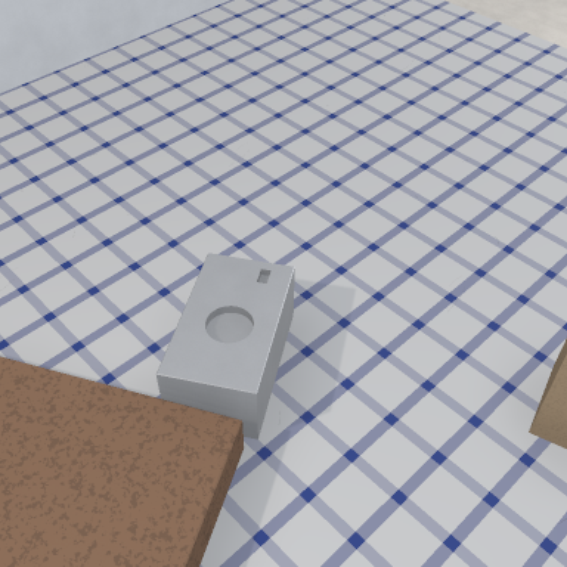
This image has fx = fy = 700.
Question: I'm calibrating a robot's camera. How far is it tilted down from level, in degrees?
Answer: 46

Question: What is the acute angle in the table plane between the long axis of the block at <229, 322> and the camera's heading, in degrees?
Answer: 12

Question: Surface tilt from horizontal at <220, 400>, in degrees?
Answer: 90

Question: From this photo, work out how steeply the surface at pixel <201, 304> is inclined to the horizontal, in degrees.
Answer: 0

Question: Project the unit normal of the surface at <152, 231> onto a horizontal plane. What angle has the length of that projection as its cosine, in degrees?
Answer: 90

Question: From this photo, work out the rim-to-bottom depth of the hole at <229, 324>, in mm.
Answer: 6

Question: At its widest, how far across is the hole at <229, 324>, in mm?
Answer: 27

